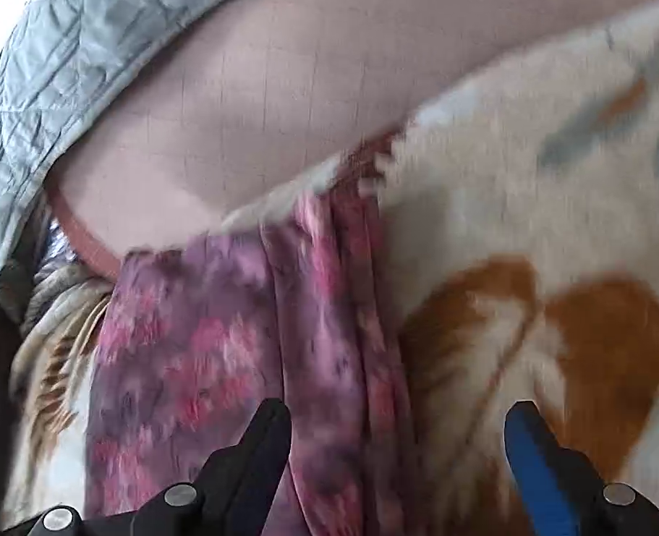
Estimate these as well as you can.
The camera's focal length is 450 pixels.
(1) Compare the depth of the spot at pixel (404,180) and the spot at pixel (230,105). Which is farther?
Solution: Farther: the spot at pixel (230,105)
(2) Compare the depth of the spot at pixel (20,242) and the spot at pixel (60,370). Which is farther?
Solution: Farther: the spot at pixel (20,242)
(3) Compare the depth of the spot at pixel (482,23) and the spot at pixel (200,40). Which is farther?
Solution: Farther: the spot at pixel (200,40)
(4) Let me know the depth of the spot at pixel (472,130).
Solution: The spot at pixel (472,130) sits about 21.1 centimetres away.
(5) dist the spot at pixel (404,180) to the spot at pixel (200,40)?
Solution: approx 21.5 centimetres
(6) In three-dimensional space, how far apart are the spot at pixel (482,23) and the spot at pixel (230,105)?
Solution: Best guess: 20.8 centimetres.
